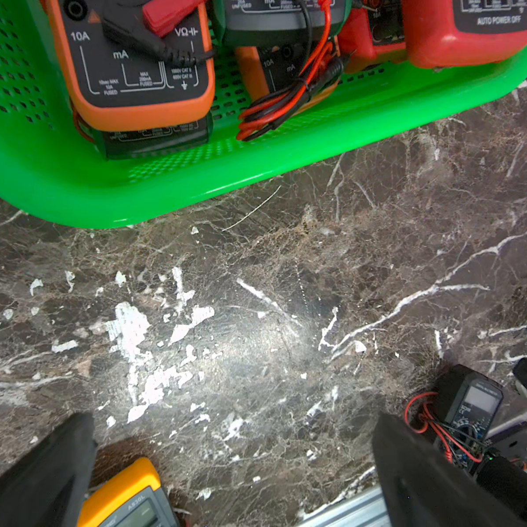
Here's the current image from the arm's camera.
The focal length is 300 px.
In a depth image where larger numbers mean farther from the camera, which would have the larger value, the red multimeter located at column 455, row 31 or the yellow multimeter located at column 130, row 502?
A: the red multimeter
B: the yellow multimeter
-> B
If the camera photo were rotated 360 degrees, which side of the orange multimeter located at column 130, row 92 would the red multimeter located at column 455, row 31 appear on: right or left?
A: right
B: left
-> A
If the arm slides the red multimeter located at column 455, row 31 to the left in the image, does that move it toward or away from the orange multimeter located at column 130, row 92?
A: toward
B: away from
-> A
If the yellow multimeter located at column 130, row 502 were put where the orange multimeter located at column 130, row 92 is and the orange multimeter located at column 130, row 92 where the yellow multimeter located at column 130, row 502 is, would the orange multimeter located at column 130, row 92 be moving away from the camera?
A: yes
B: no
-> A
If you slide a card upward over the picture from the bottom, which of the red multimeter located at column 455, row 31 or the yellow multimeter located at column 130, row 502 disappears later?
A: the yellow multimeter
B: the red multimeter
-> B
